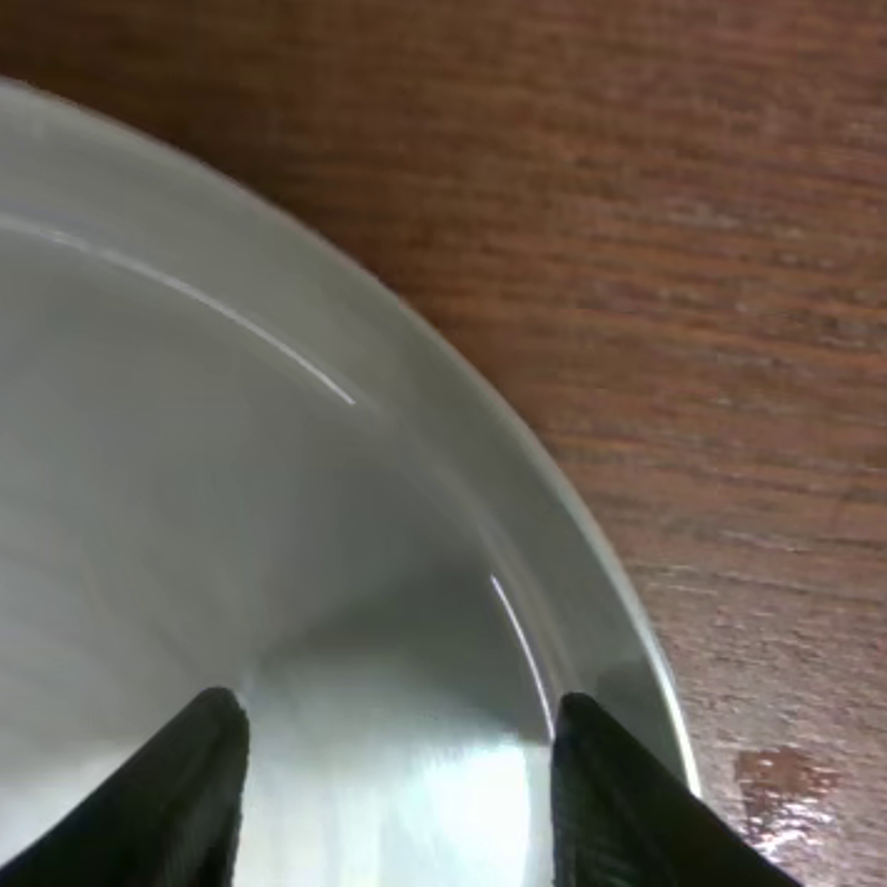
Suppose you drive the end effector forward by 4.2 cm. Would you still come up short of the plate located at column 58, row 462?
no
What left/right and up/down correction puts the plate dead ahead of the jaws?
4.5 cm left; 2.3 cm up
